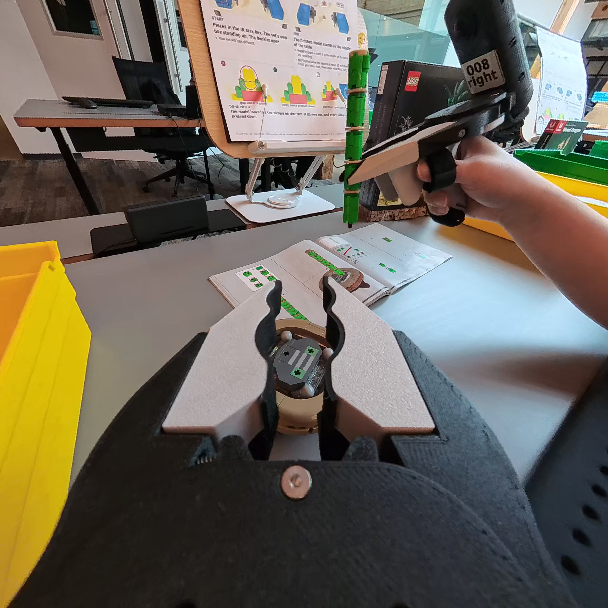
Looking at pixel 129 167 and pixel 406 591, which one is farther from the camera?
pixel 129 167

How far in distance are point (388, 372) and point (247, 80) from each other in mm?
505

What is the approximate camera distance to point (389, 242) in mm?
497

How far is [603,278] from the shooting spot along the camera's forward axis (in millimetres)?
248

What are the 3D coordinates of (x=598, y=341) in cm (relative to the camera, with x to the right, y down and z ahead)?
(37.4, 4.8, 32.4)

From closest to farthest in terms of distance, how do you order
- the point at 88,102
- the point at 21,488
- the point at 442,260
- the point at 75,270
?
the point at 21,488 < the point at 75,270 < the point at 442,260 < the point at 88,102

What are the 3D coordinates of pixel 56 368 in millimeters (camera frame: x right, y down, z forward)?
(-179, 46, 185)

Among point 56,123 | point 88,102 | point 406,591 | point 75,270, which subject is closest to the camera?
point 406,591

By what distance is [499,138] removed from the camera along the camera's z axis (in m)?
0.331

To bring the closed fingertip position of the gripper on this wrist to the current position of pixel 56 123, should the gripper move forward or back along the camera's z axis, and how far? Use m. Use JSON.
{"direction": "forward", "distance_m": 0.927}

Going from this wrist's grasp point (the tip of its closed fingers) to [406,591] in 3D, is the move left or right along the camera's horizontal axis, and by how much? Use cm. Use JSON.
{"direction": "right", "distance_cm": 1.6}

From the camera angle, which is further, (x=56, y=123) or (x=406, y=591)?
(x=56, y=123)

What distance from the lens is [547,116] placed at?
1079mm

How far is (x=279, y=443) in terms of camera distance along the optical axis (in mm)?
206

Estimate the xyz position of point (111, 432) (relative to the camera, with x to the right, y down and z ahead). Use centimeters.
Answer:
(-4.8, 3.2, 6.3)

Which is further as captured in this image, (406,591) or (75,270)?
(75,270)

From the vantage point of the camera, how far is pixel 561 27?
13.810ft

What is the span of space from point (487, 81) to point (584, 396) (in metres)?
0.319

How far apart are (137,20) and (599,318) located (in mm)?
4717

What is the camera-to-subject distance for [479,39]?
0.726ft

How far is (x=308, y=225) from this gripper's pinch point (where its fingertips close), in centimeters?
40.8

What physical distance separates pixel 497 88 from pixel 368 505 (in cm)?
35.2

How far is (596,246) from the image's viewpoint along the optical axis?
0.795 ft

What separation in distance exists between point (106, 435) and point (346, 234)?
0.501 metres

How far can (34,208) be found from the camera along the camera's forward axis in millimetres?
2102

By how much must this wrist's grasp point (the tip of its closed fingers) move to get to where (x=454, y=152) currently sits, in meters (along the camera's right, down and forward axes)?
(0.152, -0.138, 0.104)

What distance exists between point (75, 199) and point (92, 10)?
6.799 ft
